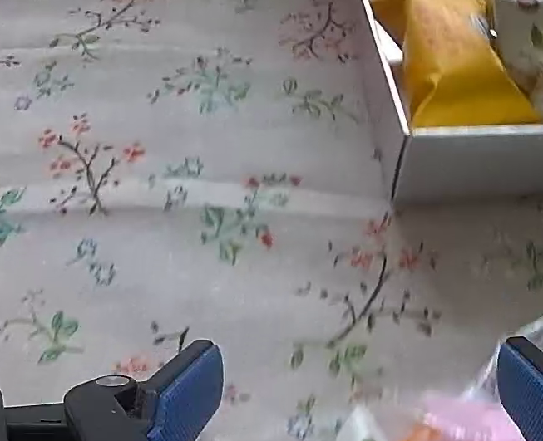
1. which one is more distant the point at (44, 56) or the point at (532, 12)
The point at (44, 56)
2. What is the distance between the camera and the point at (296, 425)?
0.217 m
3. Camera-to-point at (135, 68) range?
0.314 m
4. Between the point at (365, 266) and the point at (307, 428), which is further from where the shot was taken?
The point at (365, 266)
